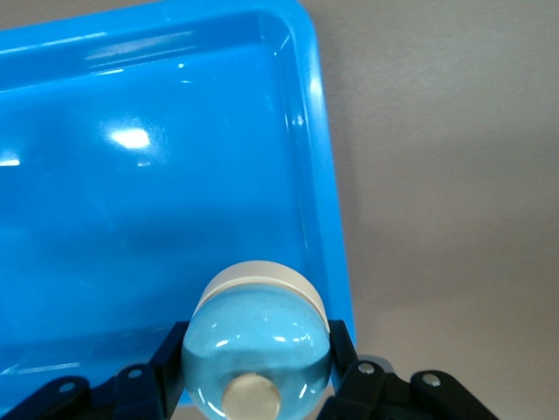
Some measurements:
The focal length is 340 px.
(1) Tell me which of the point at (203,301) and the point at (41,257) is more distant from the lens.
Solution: The point at (41,257).
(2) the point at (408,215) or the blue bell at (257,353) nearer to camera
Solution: The blue bell at (257,353).
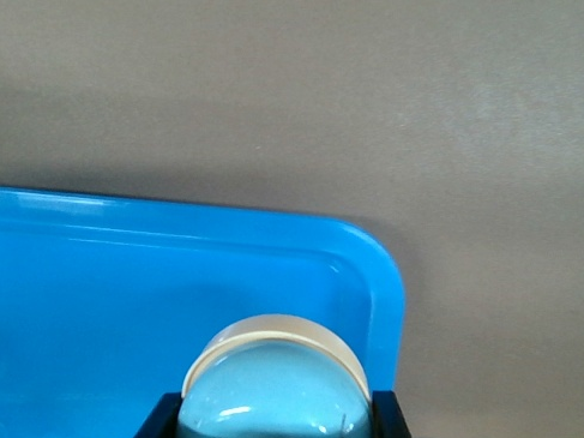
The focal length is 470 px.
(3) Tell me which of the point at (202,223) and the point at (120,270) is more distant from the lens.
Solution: The point at (120,270).
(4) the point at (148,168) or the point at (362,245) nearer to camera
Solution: The point at (362,245).
